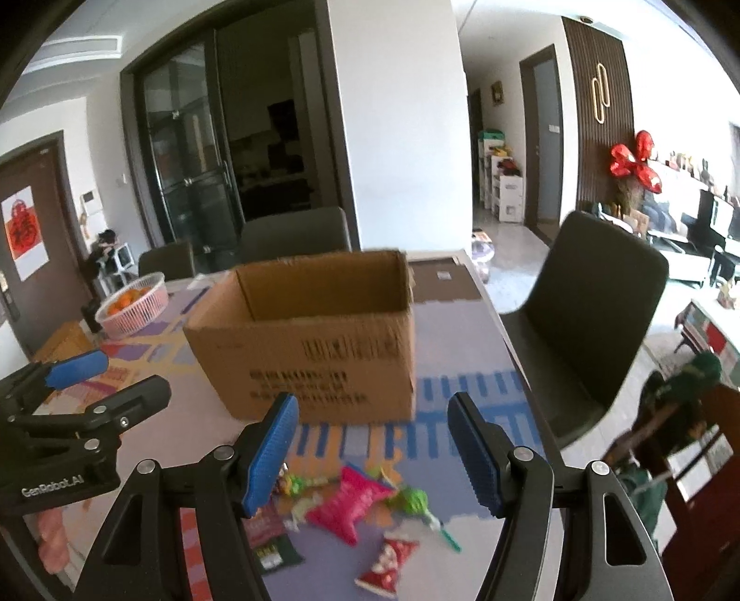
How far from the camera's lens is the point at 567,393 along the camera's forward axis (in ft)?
1.754

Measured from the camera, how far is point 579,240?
0.573 metres

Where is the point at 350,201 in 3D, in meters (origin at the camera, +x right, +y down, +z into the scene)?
(-0.099, -0.502, 1.399)

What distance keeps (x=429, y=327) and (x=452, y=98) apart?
1215 millimetres

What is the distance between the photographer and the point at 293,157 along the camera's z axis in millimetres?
3243

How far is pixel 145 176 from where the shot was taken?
143.7 cm

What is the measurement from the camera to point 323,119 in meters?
1.305

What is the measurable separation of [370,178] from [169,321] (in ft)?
3.619

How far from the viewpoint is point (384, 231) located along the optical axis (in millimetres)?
1464

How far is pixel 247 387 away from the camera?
0.281 metres

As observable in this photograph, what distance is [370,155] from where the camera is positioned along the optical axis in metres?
1.266

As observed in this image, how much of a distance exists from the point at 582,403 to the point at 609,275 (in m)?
0.299

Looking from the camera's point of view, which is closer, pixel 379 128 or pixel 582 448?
pixel 582 448

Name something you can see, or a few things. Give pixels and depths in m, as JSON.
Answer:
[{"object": "pink packet", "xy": [353, 499], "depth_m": 0.201}]

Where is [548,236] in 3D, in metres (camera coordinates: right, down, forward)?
(1.968, -0.737, 2.684)

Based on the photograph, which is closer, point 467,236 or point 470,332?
point 470,332

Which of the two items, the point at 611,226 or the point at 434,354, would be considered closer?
the point at 434,354

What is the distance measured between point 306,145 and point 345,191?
0.476m
